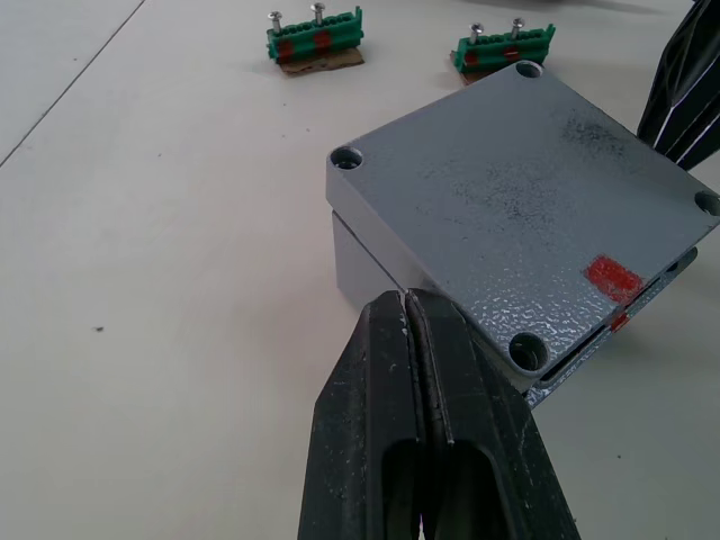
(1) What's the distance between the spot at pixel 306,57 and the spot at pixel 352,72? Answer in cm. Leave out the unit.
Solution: 2.4
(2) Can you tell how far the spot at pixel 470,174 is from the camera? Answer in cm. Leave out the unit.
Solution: 11.0
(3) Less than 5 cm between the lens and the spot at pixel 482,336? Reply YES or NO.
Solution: NO
